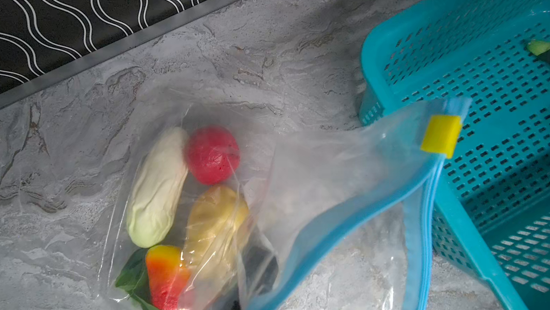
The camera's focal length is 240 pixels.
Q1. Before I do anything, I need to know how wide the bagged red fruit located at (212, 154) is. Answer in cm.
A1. About 5.9 cm.

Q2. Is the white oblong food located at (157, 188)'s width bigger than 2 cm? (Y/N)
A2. Y

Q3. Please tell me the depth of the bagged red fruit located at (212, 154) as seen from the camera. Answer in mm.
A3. Somewhere near 248 mm.

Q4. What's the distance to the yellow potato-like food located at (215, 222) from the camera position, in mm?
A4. Roughly 247 mm.

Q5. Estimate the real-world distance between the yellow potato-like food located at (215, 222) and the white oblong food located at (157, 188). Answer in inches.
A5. Somewhere around 2.7 in.

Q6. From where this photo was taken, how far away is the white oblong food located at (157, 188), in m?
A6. I'd estimate 0.247 m.

